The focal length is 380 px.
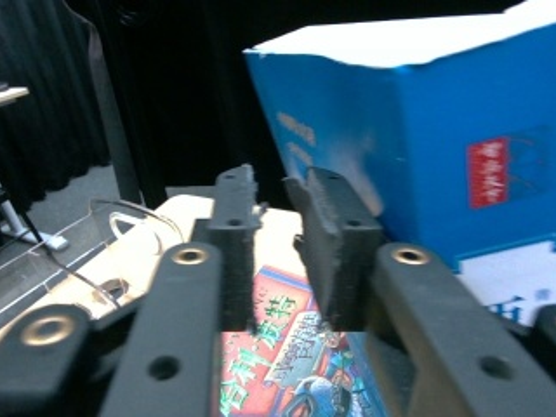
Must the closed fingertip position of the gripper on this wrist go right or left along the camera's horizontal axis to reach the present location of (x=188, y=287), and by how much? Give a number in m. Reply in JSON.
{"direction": "left", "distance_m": 0.018}

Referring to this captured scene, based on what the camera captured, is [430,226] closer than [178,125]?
Yes

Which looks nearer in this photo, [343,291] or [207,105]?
[343,291]

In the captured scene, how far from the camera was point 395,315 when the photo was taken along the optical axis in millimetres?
69

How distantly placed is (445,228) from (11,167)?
241.3cm

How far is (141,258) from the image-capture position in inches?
15.76

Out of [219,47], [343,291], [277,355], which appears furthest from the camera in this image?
[219,47]

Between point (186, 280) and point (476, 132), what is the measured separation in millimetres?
69

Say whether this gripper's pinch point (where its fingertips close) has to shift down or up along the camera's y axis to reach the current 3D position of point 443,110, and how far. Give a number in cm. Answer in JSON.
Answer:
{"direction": "up", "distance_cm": 2.7}

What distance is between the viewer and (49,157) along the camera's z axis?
2177 millimetres

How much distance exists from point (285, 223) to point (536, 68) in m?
0.505

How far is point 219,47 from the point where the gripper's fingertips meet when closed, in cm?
125.6

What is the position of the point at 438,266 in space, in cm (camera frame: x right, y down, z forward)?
(3.0, 1.1, 7.3)

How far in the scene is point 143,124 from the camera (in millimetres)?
1456

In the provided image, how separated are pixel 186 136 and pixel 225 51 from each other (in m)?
0.409

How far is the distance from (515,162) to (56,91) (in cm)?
262.3

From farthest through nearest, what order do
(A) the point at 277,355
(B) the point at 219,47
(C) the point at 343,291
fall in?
(B) the point at 219,47 → (A) the point at 277,355 → (C) the point at 343,291

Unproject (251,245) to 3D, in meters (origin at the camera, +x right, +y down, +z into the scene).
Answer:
(-0.006, 0.008, 0.083)

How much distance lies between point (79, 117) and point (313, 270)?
8.626 feet

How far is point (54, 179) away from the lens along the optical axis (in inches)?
87.70

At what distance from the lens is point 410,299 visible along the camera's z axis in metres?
0.066

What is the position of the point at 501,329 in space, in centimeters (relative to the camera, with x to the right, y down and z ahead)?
(3.4, 1.8, 5.9)

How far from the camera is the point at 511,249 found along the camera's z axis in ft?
0.327

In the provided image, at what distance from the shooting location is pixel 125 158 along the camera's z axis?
147.9 centimetres

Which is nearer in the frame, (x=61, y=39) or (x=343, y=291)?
(x=343, y=291)

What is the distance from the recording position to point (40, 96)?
2096 mm

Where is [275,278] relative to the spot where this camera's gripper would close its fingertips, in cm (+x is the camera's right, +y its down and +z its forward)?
(-0.6, 5.8, 23.5)
